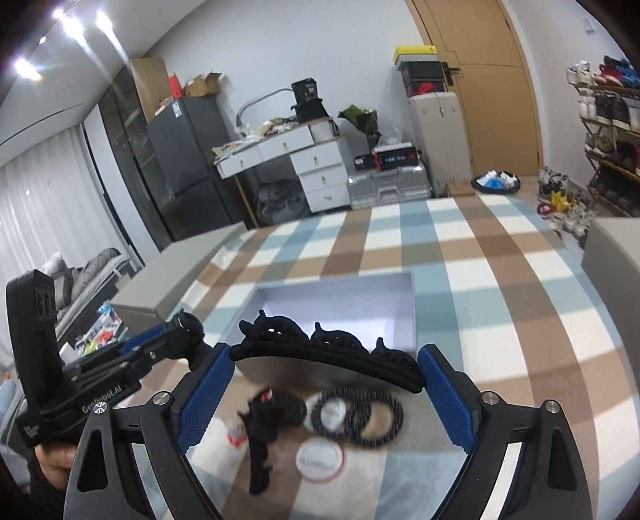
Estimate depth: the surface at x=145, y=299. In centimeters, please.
45

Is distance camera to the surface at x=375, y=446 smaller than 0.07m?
No.

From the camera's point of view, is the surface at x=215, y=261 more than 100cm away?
No.

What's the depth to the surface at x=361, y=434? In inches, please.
7

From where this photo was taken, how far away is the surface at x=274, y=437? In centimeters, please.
18

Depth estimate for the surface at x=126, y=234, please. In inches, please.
91

